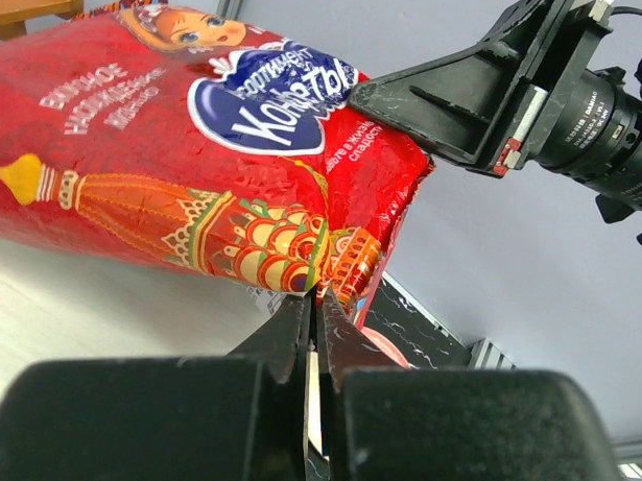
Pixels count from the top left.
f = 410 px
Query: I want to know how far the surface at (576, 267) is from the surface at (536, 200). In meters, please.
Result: Roughly 0.125 m in a straight line.
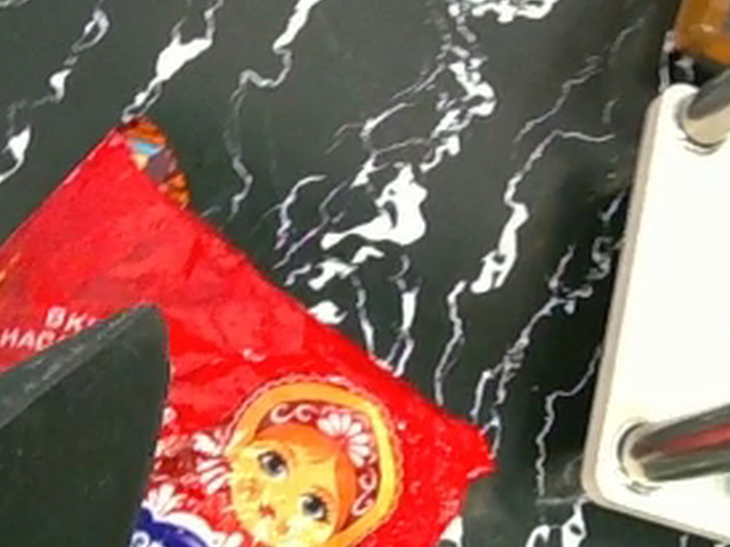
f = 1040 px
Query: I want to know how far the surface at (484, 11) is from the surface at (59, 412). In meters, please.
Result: Roughly 0.458 m in a straight line.
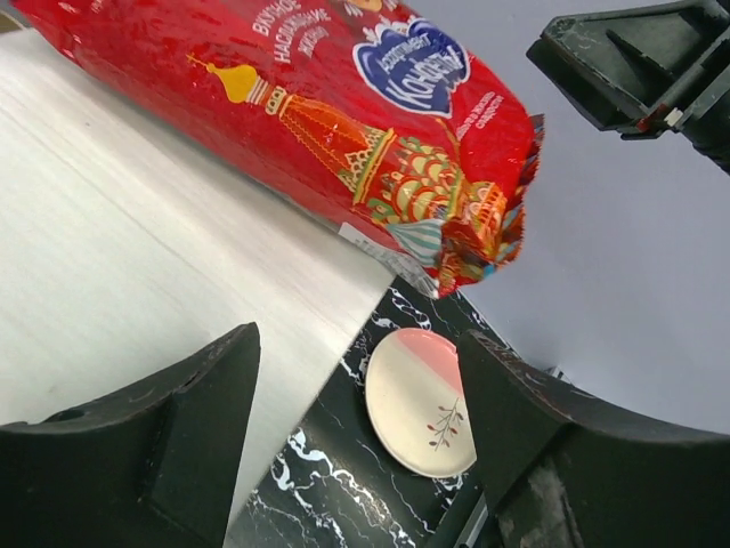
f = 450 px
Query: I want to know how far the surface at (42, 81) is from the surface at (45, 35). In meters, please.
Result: Roughly 0.018 m in a straight line.
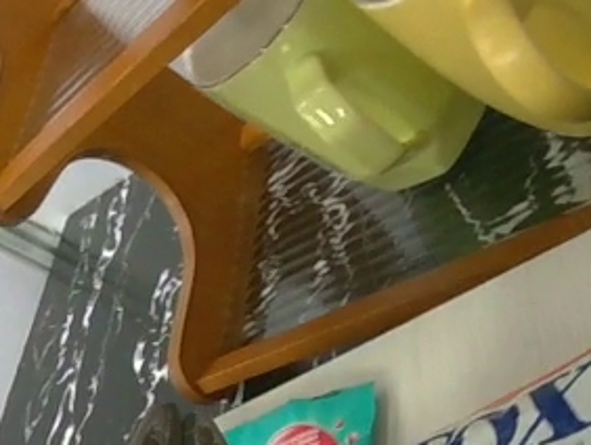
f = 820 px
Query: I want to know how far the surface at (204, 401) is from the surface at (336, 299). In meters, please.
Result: Roughly 0.088 m in a straight line.
